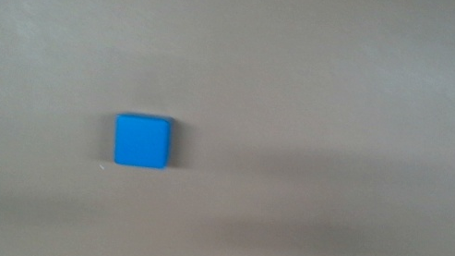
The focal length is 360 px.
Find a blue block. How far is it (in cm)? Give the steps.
Pixel: (142, 135)
Edges: (116, 137), (169, 143)
Span in the image = √((169 − 116)² + (143 − 137)²) = 53 px
Physical span ≈ 5.1 cm
Depth = focal length × physical span ÷ span in the image = 360 × 5.1 ÷ 53 = 34.6 cm
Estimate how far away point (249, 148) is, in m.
0.41
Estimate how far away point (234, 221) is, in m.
0.43
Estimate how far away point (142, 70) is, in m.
0.38
